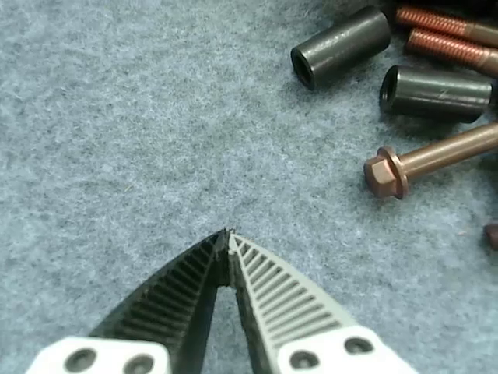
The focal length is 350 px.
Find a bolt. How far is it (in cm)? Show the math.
Location: (428, 160)
Edges: (366, 178), (484, 152)
Apparent span = sqrt((484 - 366)^2 + (178 - 152)^2) = 121 px
Physical span ≈ 4.2 cm
Depth = focal length * physical span / apparent span = 350 * 4.2 / 121 = 12.1 cm
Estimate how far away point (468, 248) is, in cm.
13.6
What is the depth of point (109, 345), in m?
0.07
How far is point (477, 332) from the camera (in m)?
0.13
